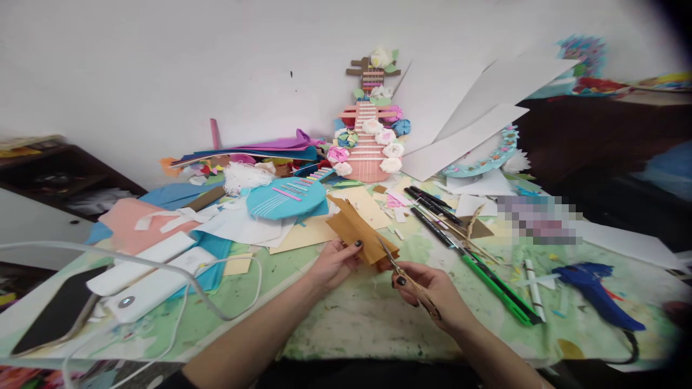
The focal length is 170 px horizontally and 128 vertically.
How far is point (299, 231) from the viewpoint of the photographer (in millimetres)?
423

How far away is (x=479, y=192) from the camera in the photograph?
52.0 cm

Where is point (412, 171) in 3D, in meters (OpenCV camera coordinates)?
(0.233, -0.118, 0.619)

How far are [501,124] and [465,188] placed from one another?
10.13 inches

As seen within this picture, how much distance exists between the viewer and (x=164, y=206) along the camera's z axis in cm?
53.6

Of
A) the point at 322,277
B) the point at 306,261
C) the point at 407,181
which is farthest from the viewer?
the point at 407,181

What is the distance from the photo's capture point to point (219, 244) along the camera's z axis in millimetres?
399

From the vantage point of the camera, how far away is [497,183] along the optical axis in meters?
0.54

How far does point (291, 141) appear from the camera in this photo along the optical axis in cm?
61.3

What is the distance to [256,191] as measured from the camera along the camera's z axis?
511 millimetres

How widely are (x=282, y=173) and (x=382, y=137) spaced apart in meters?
0.37

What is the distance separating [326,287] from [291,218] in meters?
0.24

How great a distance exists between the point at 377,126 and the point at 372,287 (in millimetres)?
565

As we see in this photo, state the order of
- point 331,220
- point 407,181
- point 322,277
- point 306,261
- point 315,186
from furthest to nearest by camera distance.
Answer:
point 407,181, point 315,186, point 306,261, point 331,220, point 322,277

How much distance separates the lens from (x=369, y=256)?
0.27m

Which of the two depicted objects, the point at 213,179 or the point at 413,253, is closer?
the point at 413,253

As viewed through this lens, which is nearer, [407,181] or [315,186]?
[315,186]

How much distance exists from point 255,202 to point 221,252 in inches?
6.77

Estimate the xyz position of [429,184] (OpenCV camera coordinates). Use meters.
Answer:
(0.272, -0.052, 0.569)

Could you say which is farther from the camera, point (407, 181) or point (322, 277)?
point (407, 181)

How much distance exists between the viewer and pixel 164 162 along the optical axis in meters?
0.65

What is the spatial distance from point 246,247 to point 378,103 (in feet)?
2.23

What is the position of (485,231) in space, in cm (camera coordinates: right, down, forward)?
(33.5, 11.6, 41.5)
